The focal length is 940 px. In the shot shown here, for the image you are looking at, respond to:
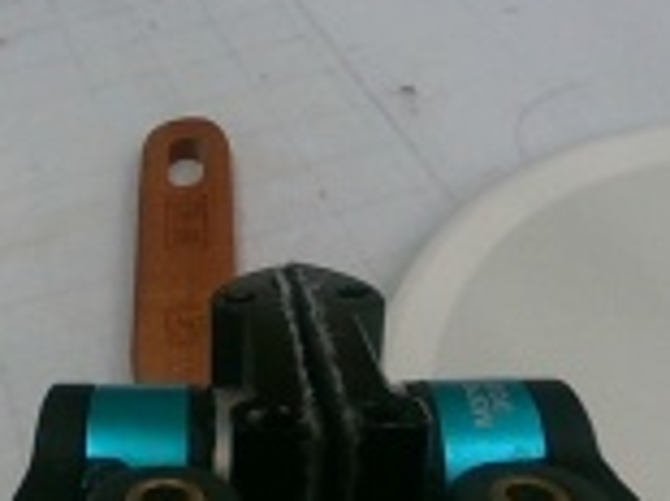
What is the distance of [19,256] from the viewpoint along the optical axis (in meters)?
0.237

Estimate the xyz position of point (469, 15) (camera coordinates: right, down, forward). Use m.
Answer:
(0.042, -0.077, 0.323)

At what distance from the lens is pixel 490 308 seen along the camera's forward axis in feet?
0.717

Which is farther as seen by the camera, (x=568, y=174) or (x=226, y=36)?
(x=226, y=36)

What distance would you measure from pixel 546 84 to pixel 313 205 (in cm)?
8.8

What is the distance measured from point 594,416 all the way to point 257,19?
180 mm

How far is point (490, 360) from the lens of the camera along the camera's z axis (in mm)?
208

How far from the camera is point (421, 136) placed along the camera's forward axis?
27.9 cm

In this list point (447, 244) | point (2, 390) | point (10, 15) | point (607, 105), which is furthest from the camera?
point (10, 15)

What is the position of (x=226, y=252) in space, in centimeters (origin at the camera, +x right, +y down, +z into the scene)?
(-2.7, 0.1, 23.0)

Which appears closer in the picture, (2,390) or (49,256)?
(2,390)

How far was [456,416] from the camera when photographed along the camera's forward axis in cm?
7.8

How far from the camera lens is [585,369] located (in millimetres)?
208

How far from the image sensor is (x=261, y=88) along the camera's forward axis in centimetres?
29.1

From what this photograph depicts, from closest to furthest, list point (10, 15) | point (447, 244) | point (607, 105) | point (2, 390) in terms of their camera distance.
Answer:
1. point (2, 390)
2. point (447, 244)
3. point (607, 105)
4. point (10, 15)

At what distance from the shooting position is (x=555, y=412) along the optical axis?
0.259 ft

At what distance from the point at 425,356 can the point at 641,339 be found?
47 millimetres

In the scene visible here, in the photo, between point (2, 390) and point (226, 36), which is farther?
point (226, 36)

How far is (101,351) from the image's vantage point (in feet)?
0.713

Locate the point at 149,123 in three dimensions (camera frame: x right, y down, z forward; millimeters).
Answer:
(-56, -38, 277)

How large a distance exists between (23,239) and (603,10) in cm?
20.2

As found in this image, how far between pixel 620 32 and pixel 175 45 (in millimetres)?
141

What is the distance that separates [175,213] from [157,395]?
16.4cm
